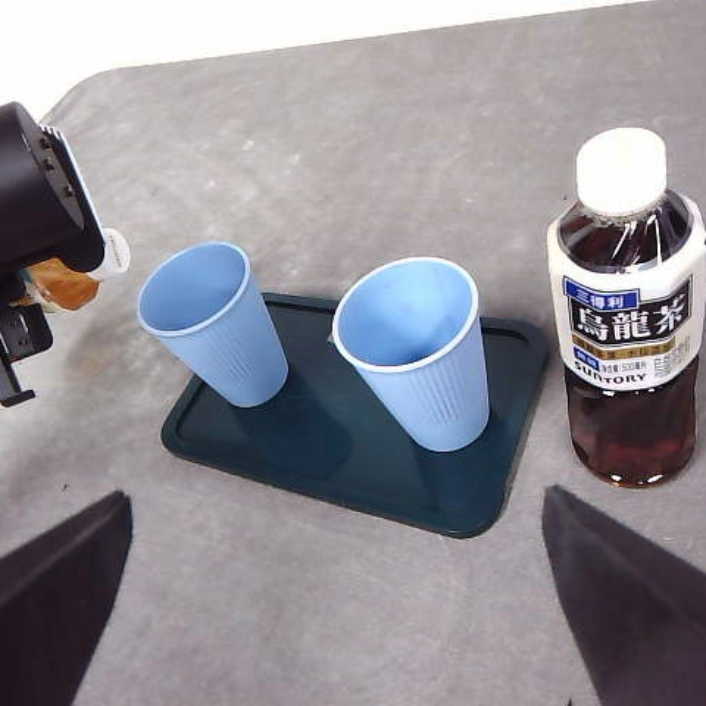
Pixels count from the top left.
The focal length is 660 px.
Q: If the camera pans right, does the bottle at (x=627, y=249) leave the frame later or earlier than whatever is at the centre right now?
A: Later
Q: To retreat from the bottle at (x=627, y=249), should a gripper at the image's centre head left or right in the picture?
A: Left
